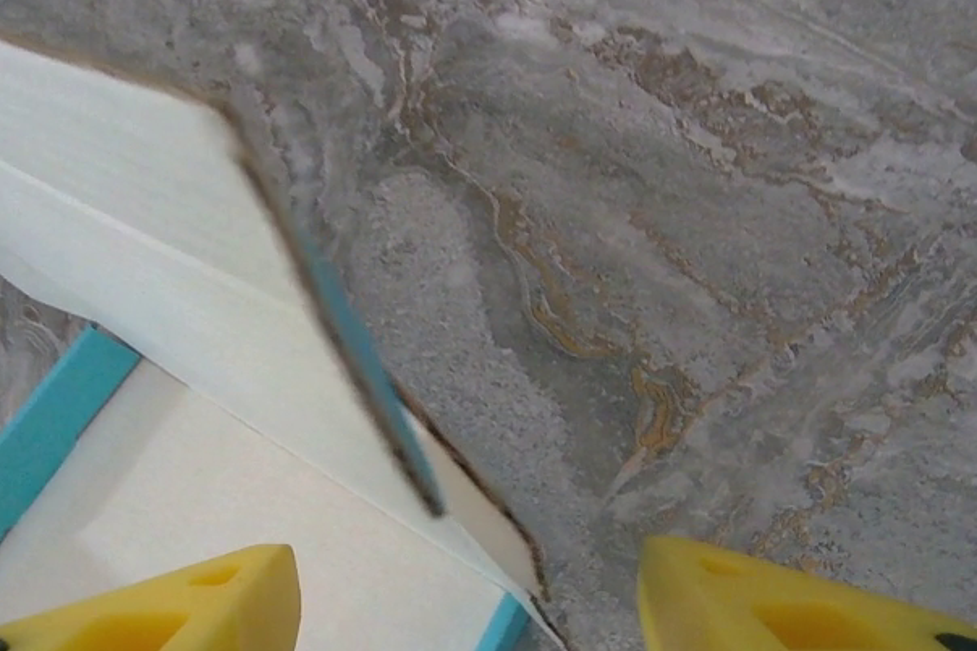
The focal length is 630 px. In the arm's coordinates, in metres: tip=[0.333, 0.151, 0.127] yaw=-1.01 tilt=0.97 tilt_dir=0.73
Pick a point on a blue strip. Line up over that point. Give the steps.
Blue strip: pixel (36, 439)
Where the gripper would land: (558, 625)
Error right in the picture ≈ -0.201 m
Error up in the picture ≈ 0.073 m
Picture right, in the arm's axes = (cos(yaw), sin(yaw)) = (cos(-1.01), sin(-1.01)) = (0.532, -0.847)
Picture up, in the arm's axes = (-sin(yaw), cos(yaw)) = (0.847, 0.532)
Move = error right · picture right + error up · picture up = -0.201 · (0.532, -0.847) + 0.073 · (0.847, 0.532) = (-0.045, 0.209) m
New position = tip + move = (0.333, 0.151) + (-0.045, 0.209) = (0.288, 0.360) m
Length of the move = √((-0.045)² + 0.209²) = 0.214 m
Lined up before the move (within 0.02 m)? 0.214 ≥ 0.02, so no
